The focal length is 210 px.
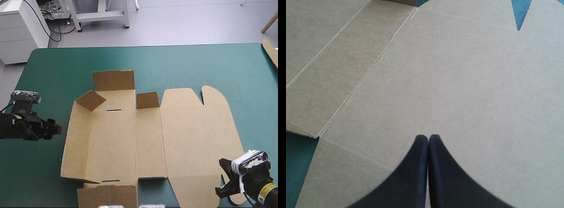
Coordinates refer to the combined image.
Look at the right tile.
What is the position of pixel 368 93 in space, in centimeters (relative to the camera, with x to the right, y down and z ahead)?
(-7.7, 0.0, 29.6)

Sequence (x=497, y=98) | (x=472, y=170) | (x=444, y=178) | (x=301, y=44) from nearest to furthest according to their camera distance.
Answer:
1. (x=444, y=178)
2. (x=472, y=170)
3. (x=497, y=98)
4. (x=301, y=44)

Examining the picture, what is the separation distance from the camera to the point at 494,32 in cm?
35.6

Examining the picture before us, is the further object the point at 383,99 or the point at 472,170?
the point at 383,99

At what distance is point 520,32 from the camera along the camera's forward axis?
0.354 metres

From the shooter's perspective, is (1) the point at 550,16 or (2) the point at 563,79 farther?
(1) the point at 550,16

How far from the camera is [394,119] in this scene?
0.896 ft

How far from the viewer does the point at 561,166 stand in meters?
0.238

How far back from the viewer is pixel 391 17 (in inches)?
15.14

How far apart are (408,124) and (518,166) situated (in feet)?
0.440

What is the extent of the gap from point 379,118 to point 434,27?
0.186m

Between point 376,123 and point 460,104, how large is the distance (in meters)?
0.111

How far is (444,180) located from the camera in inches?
2.94

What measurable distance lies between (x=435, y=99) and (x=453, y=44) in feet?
0.351

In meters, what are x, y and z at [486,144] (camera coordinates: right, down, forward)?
(0.073, 0.059, 0.253)

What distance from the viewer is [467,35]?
355mm

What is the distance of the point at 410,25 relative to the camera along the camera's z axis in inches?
14.62
